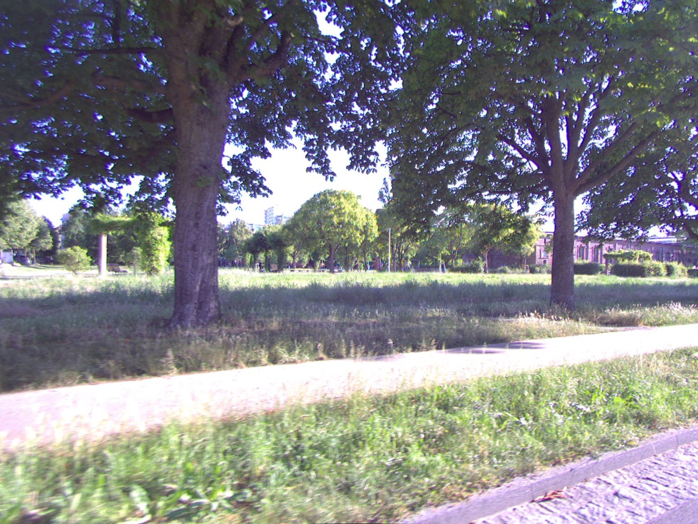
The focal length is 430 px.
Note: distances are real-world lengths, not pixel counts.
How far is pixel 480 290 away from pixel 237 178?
1134 centimetres

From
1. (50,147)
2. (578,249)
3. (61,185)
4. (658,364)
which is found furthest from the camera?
(578,249)

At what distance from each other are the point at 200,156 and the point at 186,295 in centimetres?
220

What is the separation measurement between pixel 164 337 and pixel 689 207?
918 inches

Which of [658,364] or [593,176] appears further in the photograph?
[593,176]

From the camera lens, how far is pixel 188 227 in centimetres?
711

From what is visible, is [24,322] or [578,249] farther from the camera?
[578,249]

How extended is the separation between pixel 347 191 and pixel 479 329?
113 ft

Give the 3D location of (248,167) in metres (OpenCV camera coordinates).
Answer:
(-2.28, -2.08, 9.92)

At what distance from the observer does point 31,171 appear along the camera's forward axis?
9710 mm

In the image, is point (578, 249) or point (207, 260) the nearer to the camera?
point (207, 260)

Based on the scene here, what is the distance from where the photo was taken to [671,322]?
10631 millimetres

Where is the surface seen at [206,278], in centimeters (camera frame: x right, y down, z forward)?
(-239, 26, 728)

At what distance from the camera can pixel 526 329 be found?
339 inches

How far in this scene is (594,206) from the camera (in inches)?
703

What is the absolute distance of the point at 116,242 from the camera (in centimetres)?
7302

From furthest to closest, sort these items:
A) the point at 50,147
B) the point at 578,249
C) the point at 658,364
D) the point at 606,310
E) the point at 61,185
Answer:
the point at 578,249 → the point at 606,310 → the point at 61,185 → the point at 50,147 → the point at 658,364

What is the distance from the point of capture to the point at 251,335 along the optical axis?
6810 millimetres

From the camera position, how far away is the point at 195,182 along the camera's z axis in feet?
23.1

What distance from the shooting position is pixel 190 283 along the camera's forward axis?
7.17 metres

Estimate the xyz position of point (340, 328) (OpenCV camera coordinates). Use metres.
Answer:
(-0.15, 1.14, 7.70)

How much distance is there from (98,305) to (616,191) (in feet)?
57.9

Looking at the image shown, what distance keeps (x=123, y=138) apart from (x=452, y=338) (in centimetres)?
643
